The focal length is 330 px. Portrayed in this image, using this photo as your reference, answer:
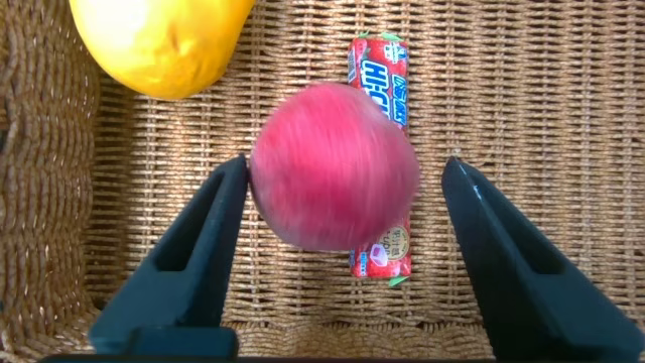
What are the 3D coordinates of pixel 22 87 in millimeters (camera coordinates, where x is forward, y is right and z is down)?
(132, -121, -40)

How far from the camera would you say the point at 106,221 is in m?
0.179

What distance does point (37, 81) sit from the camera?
14.0 cm

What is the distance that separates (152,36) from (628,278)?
0.286 meters

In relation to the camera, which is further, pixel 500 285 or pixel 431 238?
pixel 431 238

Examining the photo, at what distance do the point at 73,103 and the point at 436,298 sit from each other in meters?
0.220

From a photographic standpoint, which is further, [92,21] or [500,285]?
[92,21]

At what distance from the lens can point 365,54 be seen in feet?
0.559

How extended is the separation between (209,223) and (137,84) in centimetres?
8.9

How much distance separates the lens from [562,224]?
196 mm

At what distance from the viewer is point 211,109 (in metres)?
0.186

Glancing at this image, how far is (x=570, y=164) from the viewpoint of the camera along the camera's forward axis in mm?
198

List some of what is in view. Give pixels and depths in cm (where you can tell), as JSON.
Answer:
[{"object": "red candy stick", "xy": [381, 75], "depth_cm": 17.0}, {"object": "red-pink peach", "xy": [335, 165]}]

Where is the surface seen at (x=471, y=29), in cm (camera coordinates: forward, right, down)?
(19.6, 9.1, -9.4)

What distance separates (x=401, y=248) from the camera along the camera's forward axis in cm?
16.9

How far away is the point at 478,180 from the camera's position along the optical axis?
0.353 feet

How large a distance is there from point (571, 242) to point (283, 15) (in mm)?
219

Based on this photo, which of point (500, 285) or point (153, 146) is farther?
point (153, 146)
